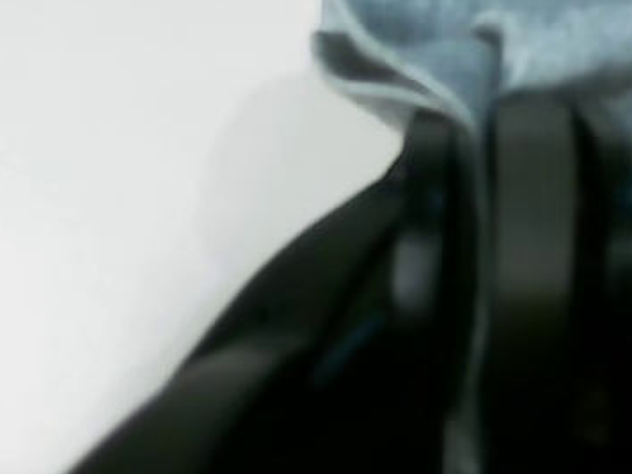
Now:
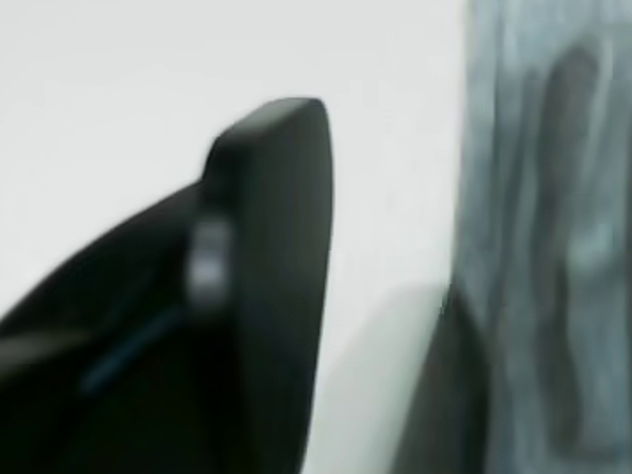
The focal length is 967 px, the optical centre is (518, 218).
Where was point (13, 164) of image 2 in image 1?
out of view
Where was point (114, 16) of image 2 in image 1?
out of view
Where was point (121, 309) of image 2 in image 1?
on the gripper
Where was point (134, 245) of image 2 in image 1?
on the gripper
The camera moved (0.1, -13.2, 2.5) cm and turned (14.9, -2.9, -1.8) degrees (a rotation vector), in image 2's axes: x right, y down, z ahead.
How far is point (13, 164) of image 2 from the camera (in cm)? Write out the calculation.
Same point in image 1: out of view, so can't triangulate
Depth by eye ≈ 16.5 cm
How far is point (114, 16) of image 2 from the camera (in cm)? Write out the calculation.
Same point in image 1: out of view, so can't triangulate
Depth by eye ≈ 17.2 cm
